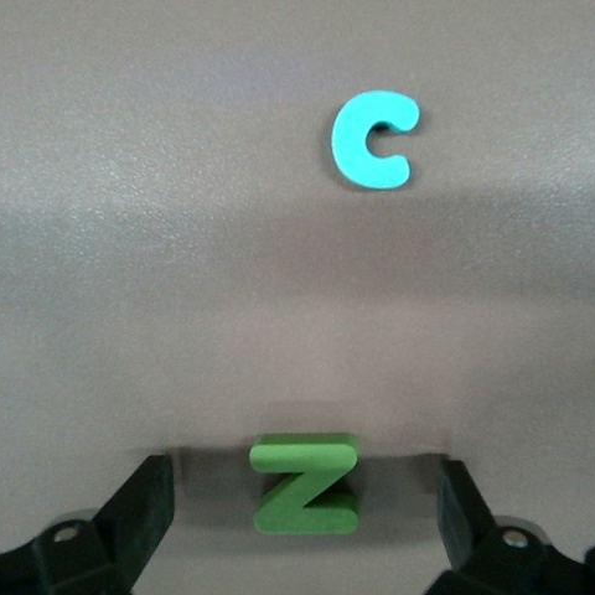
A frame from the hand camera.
Query: Fingertips: closer than 6.7 cm to the teal letter at 394,110?
Result: No
Query: To get my fingers lined up with the green zigzag letter at 298,508, which way and how far do I move sideways, in centimetres?
Result: 0.1 cm left
Query: So how far away from us is the green zigzag letter at 298,508 in this picture, in centimetres?
Result: 14.4 cm
